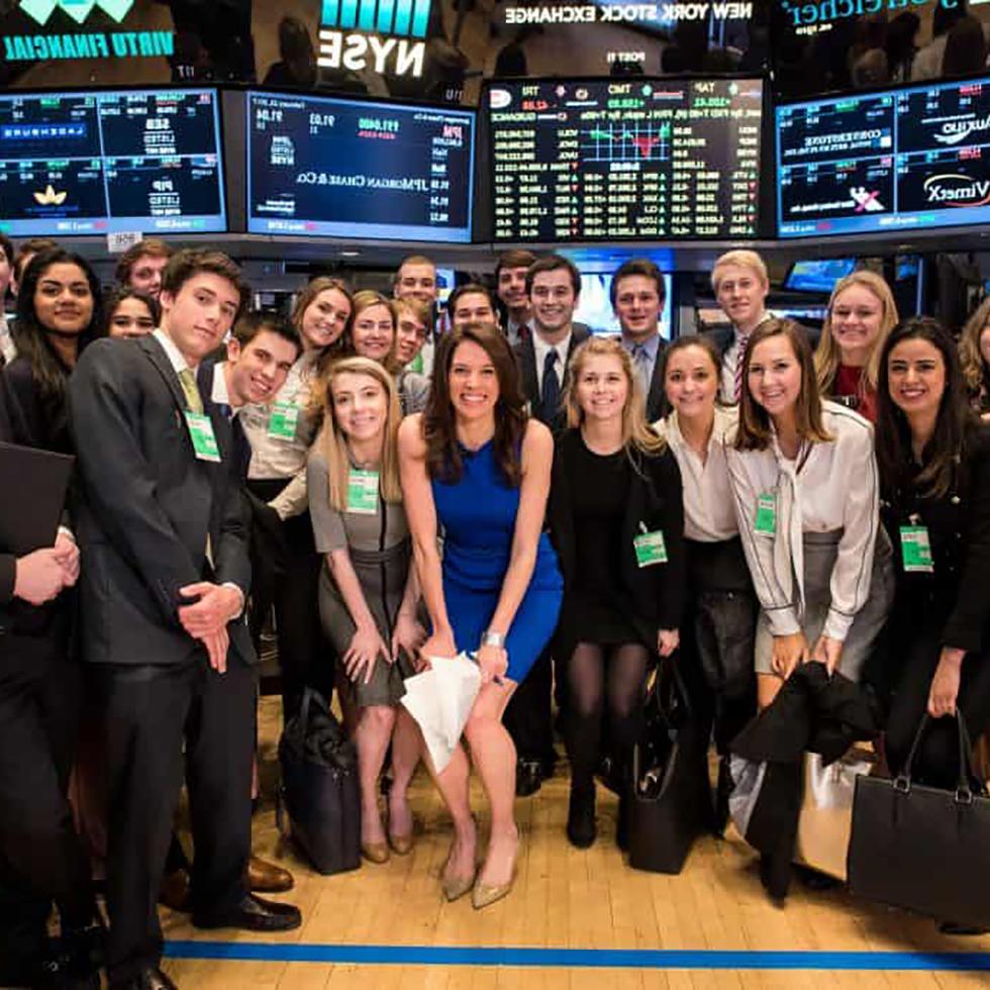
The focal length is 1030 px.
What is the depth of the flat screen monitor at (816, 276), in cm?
541.0
